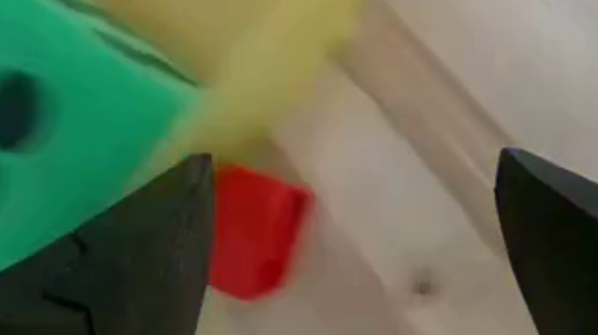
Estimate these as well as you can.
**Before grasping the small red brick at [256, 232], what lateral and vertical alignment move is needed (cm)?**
2.5 left, then 3.7 down

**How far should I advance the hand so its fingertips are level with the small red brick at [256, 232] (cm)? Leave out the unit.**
3.9

